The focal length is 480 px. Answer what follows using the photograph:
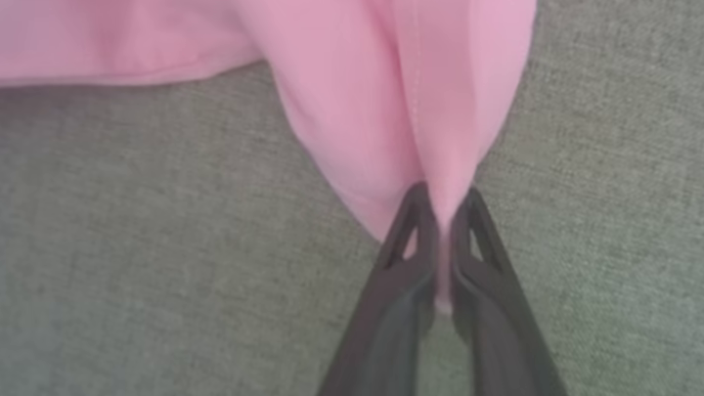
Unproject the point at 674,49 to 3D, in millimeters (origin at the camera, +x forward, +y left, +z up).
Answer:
(95, -71, 32)

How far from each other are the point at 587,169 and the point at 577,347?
3.9 centimetres

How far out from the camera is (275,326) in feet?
0.387

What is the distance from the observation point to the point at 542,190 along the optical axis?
0.102m

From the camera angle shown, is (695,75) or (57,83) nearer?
(695,75)

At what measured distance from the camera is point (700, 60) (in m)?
0.094

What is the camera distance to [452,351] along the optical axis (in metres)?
0.109

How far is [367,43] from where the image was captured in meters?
0.098

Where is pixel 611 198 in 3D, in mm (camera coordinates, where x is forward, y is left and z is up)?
(99, -56, -1)

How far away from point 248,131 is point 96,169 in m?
0.039

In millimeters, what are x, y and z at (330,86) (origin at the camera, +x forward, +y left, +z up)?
(98, 4, 23)

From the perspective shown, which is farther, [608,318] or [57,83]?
[57,83]

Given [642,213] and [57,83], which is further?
[57,83]

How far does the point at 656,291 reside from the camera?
3.86 inches

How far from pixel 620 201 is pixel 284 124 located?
77mm

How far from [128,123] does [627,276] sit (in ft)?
0.394

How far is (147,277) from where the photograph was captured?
0.124 metres

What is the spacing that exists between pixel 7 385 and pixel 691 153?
0.173 metres

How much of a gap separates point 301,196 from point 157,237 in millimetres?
36

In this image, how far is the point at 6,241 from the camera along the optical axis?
0.435ft

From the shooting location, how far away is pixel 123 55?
116 millimetres
